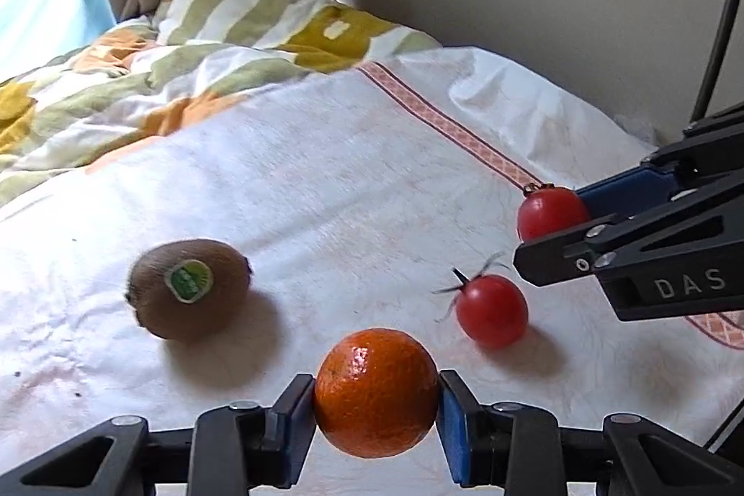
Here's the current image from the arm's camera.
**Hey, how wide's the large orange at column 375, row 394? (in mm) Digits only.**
32

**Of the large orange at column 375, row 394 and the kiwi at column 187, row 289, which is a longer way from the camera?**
kiwi

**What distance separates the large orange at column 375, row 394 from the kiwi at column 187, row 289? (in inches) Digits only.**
5.6

